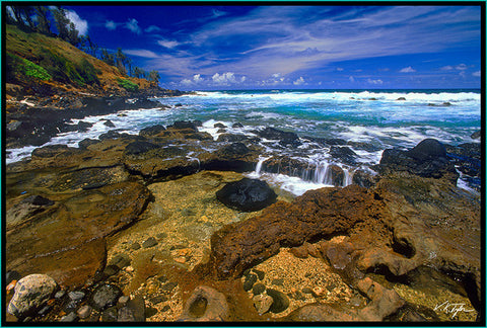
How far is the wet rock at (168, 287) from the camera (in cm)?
259.9
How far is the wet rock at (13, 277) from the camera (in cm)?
260.0
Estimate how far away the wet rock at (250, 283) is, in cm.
258.7
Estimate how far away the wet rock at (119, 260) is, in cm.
306.2
